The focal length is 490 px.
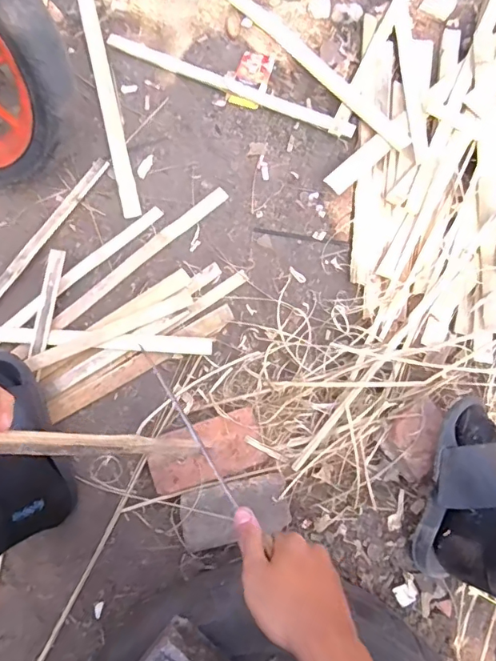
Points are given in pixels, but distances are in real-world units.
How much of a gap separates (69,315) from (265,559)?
0.551m

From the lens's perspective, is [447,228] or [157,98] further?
[157,98]

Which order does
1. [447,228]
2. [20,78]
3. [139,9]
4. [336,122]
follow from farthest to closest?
1. [139,9]
2. [336,122]
3. [447,228]
4. [20,78]

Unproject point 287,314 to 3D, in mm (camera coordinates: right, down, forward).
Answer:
(66, -26, 811)

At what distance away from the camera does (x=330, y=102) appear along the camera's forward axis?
900mm

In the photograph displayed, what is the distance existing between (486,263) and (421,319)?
0.450 ft

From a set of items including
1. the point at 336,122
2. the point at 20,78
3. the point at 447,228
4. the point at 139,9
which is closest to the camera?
the point at 20,78

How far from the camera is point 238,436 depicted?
2.404ft

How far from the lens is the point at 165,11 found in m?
0.985

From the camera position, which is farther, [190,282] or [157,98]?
[157,98]

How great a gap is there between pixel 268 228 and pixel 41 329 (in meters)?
0.418

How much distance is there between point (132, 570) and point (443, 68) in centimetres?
101.4

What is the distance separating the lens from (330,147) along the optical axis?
87.8 centimetres

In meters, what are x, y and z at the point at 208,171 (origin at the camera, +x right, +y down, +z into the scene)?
(-0.072, -0.290, 0.887)

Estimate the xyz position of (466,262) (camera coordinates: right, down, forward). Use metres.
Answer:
(0.348, -0.107, 0.772)

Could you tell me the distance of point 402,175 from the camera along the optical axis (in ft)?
2.742

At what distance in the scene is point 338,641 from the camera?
0.366 metres

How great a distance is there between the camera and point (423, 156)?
83.0cm

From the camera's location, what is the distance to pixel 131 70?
0.952 m

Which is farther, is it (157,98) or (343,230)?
(157,98)

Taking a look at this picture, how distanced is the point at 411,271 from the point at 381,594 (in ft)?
1.604

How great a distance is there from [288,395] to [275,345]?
8.8 centimetres

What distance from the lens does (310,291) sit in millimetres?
823
